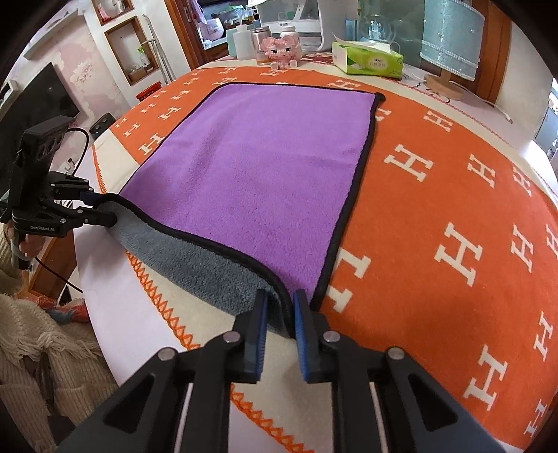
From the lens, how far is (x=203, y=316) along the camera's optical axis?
14.5 cm

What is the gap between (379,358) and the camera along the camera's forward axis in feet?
0.222

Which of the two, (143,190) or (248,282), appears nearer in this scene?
(248,282)

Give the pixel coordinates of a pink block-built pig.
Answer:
(280, 49)

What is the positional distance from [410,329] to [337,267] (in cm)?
7.1

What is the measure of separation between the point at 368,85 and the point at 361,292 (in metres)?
0.362

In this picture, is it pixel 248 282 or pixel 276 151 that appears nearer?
pixel 248 282

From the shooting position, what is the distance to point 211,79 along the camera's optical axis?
0.412 metres

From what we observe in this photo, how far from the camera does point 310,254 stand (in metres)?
0.151

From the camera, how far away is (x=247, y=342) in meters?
0.075

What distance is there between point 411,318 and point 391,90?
37.0 cm

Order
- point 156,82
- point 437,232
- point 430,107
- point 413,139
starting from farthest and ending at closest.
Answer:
point 156,82, point 430,107, point 413,139, point 437,232

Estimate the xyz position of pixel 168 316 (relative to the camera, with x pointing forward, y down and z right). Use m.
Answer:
(0.149, 0.063, -0.090)

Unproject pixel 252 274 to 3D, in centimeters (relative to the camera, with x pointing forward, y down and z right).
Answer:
(13.0, 2.2, -1.7)

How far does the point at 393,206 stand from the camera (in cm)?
16.3

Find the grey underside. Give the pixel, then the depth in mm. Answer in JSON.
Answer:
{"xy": [209, 268], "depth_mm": 143}

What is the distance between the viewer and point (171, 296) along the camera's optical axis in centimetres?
15.7

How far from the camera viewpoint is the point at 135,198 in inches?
8.60

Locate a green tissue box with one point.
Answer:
[366,59]
